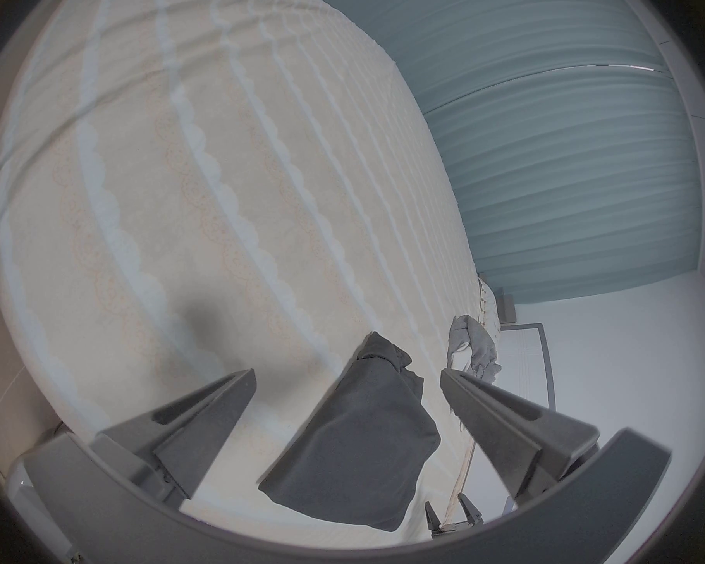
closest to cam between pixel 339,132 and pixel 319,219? Pixel 319,219.
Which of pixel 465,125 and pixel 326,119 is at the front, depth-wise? Pixel 326,119.
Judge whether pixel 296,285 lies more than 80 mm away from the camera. Yes.
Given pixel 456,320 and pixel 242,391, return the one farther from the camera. Pixel 456,320.
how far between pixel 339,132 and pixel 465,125 Approximately 1407 mm.
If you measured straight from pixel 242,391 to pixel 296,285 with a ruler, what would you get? Approximately 101 mm.
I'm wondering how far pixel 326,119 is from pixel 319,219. Approximately 158 mm.
